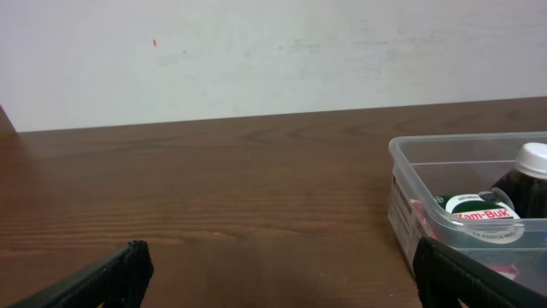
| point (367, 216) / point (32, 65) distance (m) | 0.673 |
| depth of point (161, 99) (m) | 0.587 |
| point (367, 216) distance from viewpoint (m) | 0.340 |
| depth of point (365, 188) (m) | 0.385 |
